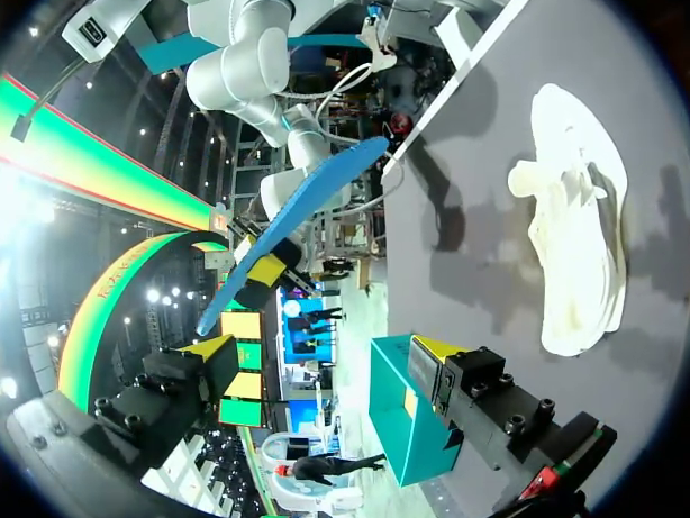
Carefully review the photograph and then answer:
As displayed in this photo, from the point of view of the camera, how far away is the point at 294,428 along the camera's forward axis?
18.019ft

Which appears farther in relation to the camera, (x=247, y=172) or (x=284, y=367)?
(x=284, y=367)

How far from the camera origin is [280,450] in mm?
4472

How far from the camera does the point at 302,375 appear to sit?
6.584 meters

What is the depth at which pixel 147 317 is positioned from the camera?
149.50 inches

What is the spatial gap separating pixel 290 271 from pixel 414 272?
1.718ft

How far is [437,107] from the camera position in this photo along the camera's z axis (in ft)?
1.607

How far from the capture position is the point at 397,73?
82.30 inches

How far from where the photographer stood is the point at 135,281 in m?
3.509

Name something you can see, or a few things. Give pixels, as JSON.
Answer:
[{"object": "insole", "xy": [292, 226]}, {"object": "shoe", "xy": [572, 221]}]

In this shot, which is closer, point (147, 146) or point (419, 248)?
point (419, 248)

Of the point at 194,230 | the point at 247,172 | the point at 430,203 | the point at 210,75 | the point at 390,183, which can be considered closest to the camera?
the point at 210,75

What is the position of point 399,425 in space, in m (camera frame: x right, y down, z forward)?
(0.181, 0.534, 0.615)

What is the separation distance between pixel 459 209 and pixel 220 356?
51.1 centimetres

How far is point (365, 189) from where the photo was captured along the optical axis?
100.63 inches

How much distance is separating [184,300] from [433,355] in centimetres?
677.1

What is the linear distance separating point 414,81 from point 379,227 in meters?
1.691

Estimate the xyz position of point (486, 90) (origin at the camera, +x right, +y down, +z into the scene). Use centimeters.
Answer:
(26.7, -30.8, 29.9)
